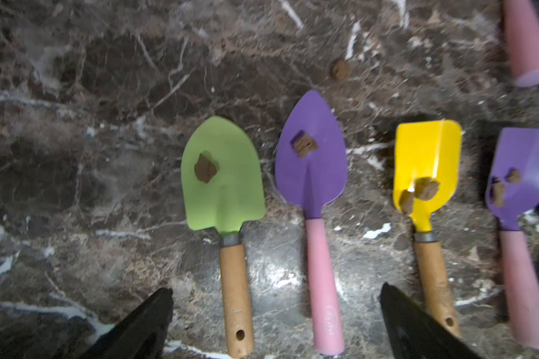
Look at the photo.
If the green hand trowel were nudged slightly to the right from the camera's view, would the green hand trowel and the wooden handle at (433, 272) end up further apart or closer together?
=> closer together
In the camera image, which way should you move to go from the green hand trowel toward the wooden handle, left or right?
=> right
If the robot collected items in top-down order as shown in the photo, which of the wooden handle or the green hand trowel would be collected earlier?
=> the green hand trowel
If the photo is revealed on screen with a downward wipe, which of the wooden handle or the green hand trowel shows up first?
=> the green hand trowel
